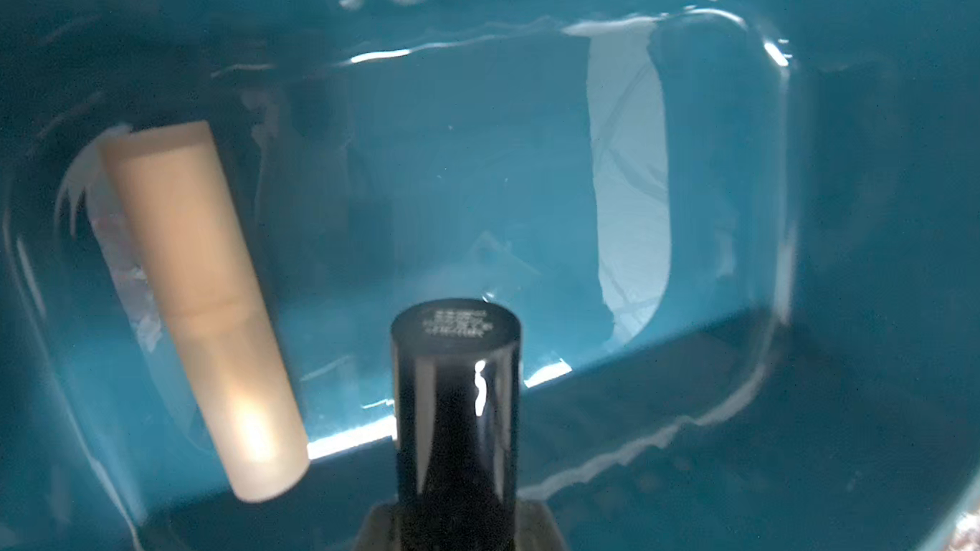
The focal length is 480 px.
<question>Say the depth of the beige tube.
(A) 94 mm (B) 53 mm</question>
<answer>A</answer>
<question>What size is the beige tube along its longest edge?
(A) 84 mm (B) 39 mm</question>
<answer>A</answer>
